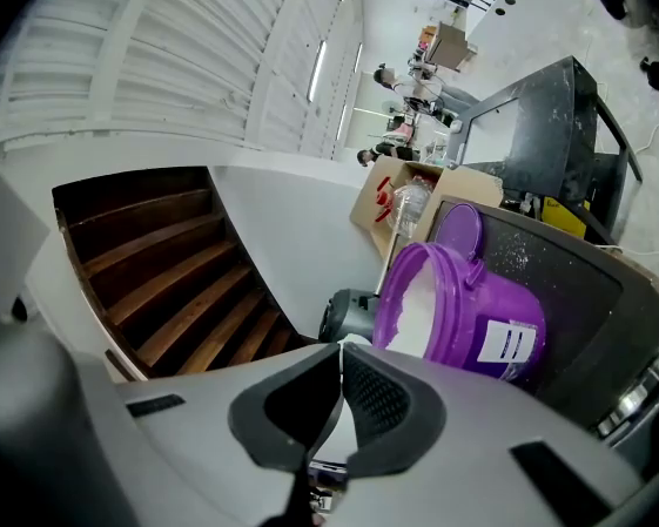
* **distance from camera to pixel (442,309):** 0.3 feet
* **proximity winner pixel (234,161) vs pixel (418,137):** pixel (234,161)
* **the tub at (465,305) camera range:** 0.3 feet
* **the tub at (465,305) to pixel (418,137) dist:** 19.1 feet
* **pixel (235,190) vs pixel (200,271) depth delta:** 0.9 feet
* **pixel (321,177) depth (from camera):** 4.5 feet
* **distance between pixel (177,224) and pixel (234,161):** 2.7 feet
